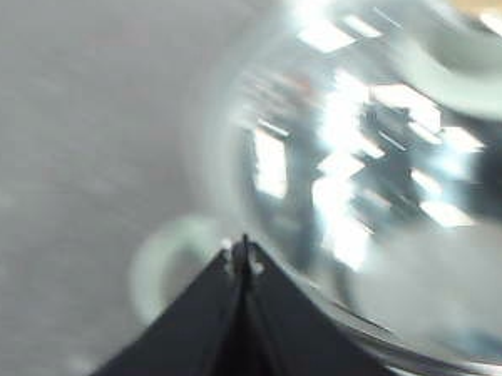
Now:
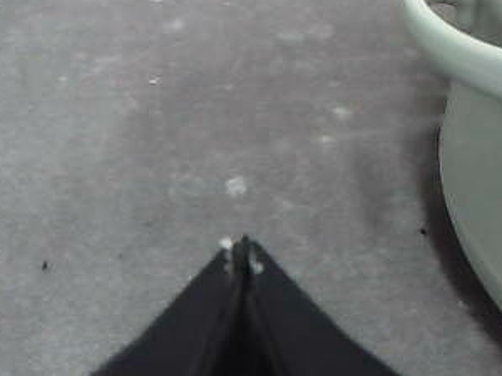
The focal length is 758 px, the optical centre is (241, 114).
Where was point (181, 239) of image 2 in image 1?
out of view
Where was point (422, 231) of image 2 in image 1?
hidden
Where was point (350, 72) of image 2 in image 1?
[153, 213]
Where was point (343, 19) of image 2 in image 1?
[141, 152]
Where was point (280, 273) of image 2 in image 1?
on the gripper
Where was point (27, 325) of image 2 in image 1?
out of view
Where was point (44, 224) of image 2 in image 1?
out of view
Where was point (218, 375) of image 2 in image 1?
on the gripper
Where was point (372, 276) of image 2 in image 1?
out of view
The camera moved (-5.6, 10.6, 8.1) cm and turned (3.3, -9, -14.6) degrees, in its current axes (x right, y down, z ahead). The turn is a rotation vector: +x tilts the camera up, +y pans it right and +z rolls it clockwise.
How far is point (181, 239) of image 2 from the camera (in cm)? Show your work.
Match in image 1: out of view, so can't triangulate
Depth by eye ~ 29.8 cm
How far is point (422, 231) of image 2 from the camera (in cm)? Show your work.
Match in image 1: hidden, so can't triangulate
Depth by eye ~ 30.1 cm
